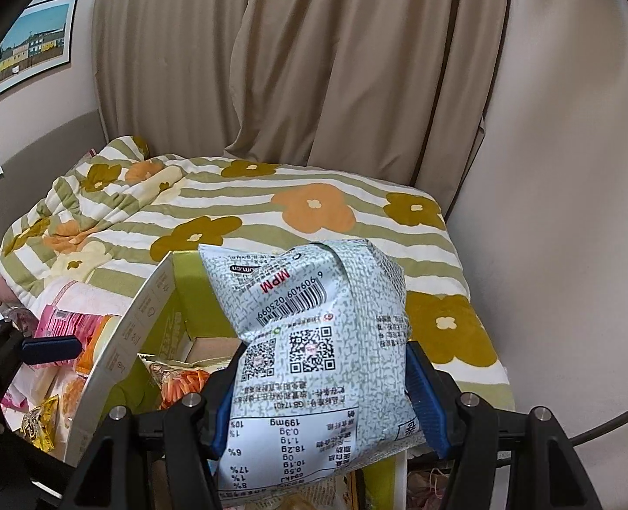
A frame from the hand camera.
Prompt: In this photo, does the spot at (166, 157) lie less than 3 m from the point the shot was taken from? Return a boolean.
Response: true

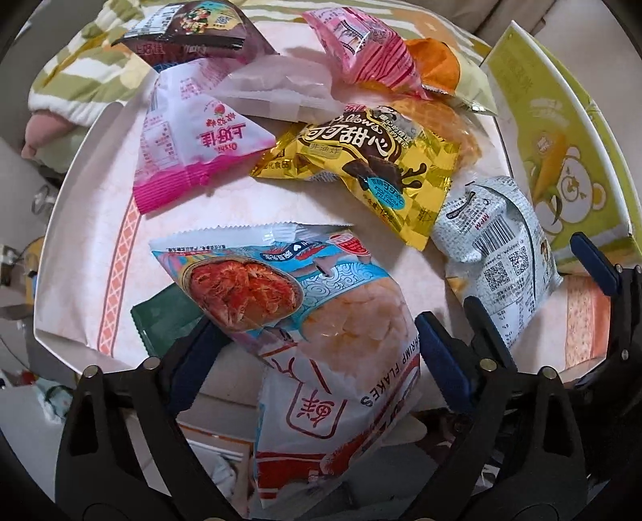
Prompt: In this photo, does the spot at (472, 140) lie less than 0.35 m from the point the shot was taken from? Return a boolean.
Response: true

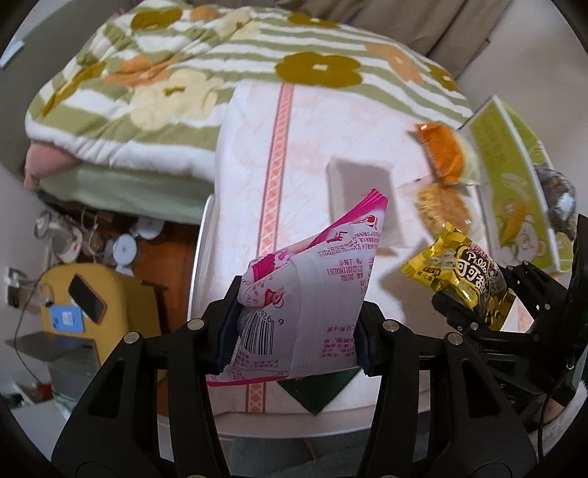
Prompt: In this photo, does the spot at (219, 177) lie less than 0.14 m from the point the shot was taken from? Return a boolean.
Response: false

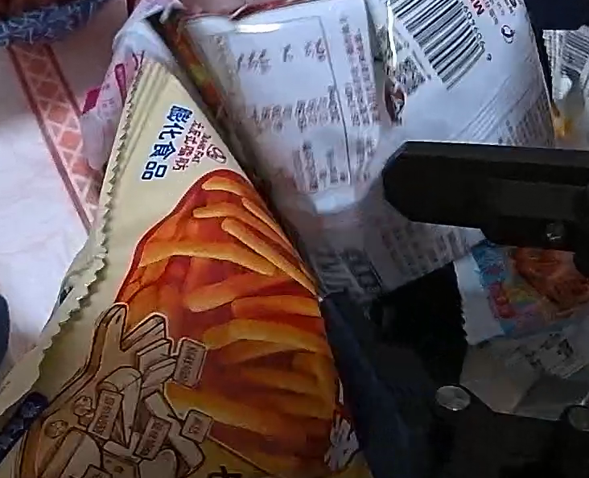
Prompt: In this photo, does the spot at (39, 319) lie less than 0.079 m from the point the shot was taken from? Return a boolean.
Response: false

